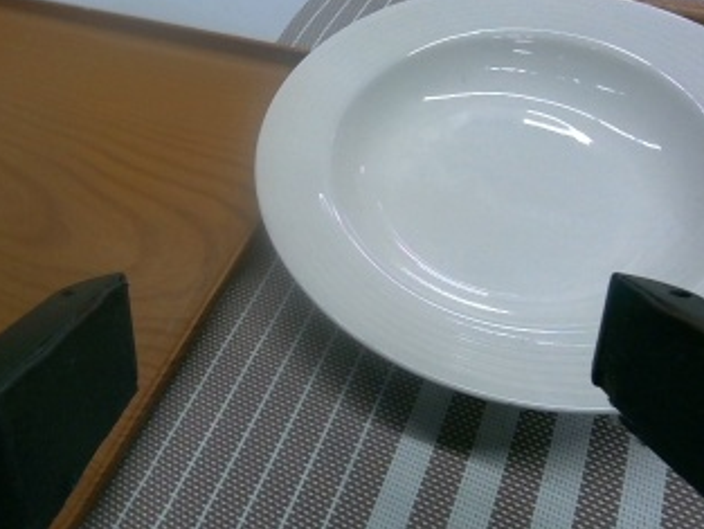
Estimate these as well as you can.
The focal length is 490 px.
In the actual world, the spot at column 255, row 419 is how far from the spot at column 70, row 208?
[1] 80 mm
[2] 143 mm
2

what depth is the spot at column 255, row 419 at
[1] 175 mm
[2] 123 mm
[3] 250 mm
1

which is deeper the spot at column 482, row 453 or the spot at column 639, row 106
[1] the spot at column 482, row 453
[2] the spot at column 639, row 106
2

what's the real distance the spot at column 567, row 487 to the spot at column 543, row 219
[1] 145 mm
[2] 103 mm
2

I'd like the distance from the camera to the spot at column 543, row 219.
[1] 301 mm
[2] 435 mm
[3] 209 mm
3

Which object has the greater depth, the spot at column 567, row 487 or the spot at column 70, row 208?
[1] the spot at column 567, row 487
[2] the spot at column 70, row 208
2

